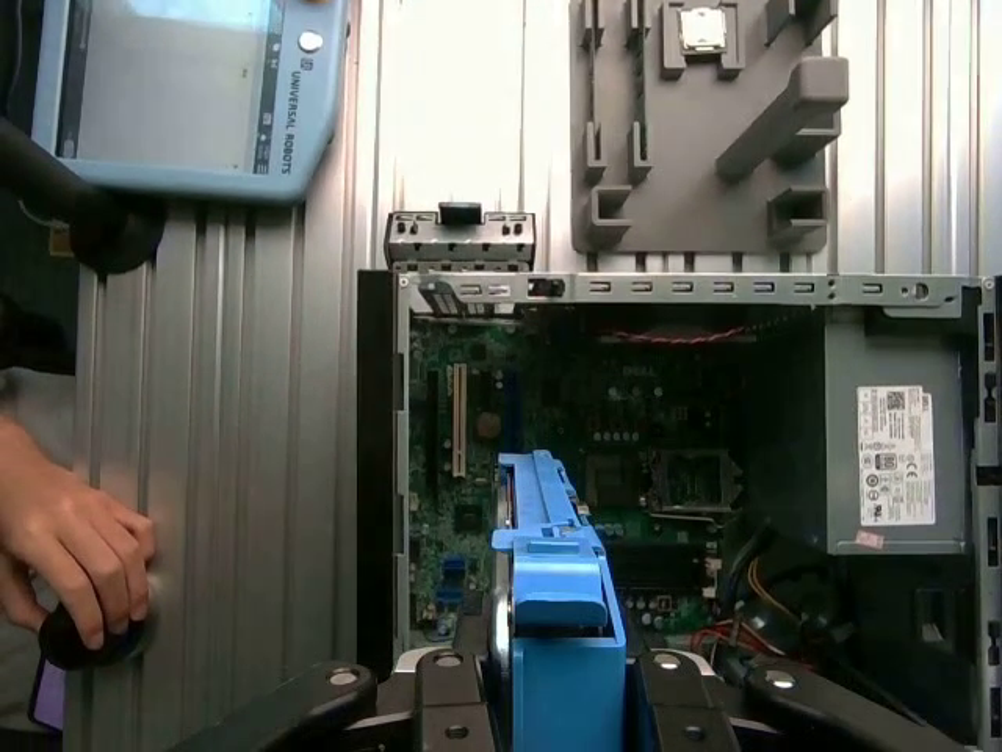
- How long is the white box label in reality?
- About 7.7 cm.
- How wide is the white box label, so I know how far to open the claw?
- About 4.1 cm.
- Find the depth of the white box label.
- About 34.4 cm.
